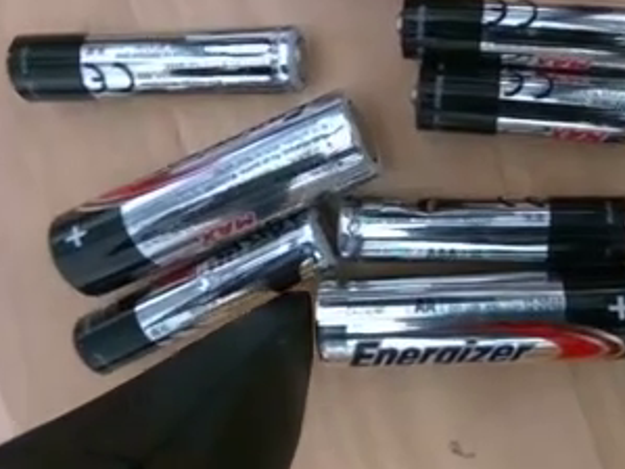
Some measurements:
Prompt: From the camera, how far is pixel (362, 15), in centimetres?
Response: 10.2 centimetres

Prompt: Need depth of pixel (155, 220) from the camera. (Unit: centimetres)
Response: 10.4 centimetres

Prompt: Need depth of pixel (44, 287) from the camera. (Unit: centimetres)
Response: 12.2 centimetres

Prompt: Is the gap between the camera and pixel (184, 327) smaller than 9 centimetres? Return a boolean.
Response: false

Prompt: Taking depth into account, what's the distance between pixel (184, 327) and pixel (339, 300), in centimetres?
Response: 2.5 centimetres

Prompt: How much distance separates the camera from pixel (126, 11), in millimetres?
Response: 110 millimetres

